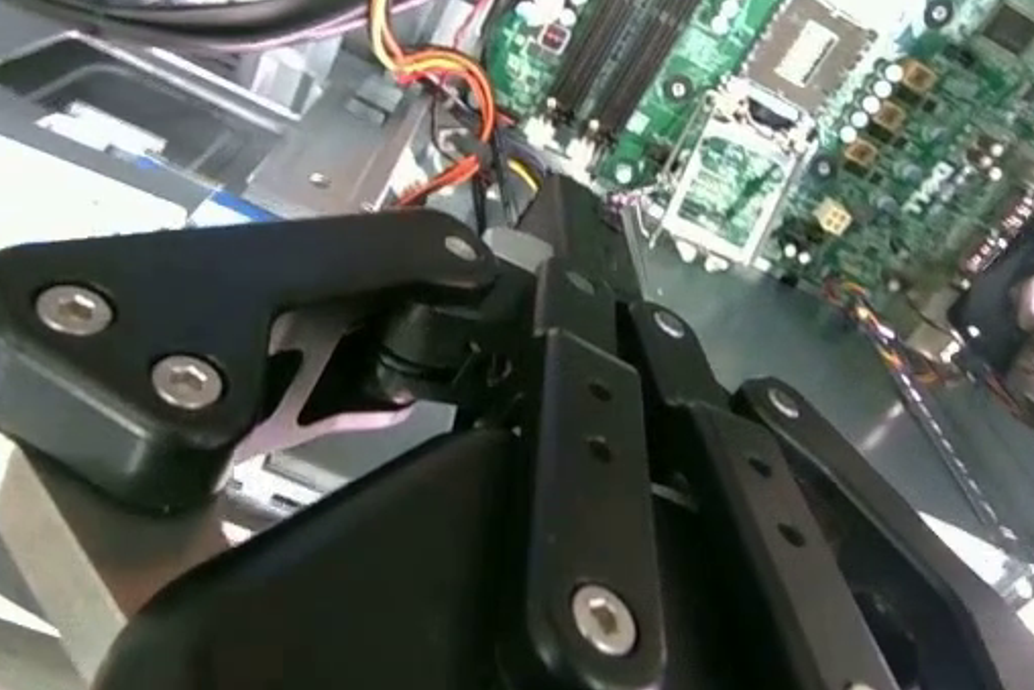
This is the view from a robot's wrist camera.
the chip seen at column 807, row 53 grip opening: 39 millimetres.
